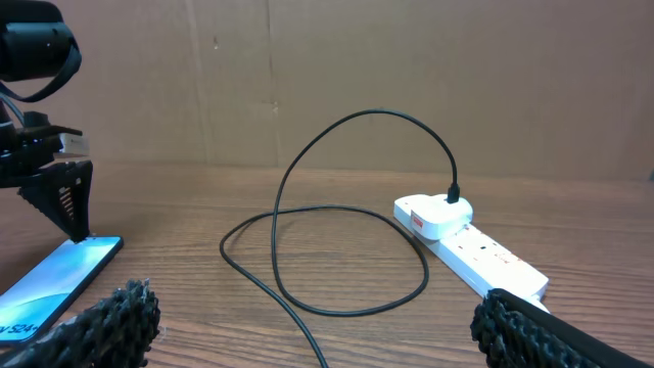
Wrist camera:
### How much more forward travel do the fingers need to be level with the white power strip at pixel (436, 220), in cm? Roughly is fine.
25 cm

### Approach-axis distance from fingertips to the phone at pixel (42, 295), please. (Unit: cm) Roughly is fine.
18 cm

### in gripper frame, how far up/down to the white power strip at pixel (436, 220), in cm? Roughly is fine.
Down: 12 cm

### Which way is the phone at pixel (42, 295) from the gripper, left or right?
Left

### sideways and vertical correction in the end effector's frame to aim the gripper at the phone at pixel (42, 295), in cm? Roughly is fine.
Left: 29 cm and down: 17 cm

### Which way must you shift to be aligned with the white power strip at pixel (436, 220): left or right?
Right

